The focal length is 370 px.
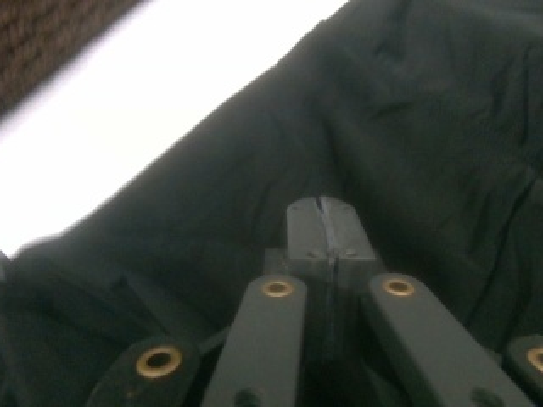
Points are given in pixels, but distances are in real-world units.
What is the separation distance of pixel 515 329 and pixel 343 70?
0.143 m

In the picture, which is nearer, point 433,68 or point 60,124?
point 433,68

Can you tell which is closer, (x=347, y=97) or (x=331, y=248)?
(x=331, y=248)

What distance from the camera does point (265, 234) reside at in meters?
0.164

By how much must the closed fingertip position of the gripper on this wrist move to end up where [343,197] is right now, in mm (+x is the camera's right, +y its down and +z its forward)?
(19, -9, 51)

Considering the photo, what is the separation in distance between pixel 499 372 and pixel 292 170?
0.437 ft

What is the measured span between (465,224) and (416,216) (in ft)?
0.062

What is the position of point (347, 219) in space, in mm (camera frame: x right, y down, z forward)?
(20, 4, 99)

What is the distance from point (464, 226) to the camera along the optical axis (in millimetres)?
142

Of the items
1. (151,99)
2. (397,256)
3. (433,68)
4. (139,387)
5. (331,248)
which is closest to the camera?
(139,387)

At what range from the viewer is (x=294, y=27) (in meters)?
0.225

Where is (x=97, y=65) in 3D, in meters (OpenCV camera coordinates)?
(-0.119, -0.095, 0.256)

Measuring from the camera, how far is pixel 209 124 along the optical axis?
197mm

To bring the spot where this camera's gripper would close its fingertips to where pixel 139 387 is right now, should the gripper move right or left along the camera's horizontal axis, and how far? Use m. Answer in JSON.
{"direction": "left", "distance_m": 0.032}

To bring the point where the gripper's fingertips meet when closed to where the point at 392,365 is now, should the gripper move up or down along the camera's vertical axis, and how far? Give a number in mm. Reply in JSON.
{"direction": "down", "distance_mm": 20}

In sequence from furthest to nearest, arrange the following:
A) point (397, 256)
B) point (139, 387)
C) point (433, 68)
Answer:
point (433, 68)
point (397, 256)
point (139, 387)

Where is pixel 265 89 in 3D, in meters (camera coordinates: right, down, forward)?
(-0.003, -0.063, 0.204)

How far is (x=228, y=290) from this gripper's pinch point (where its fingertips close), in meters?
0.057

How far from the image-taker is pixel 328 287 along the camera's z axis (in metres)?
0.081

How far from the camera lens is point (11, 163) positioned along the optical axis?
22.9 centimetres

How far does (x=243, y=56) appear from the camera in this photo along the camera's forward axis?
8.84 inches

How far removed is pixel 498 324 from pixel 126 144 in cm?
19.7

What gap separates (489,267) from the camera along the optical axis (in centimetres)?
11.7

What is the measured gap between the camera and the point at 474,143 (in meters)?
0.156

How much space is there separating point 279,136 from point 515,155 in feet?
0.346

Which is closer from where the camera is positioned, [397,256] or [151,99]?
[397,256]

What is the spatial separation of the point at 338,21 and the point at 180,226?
0.480 ft
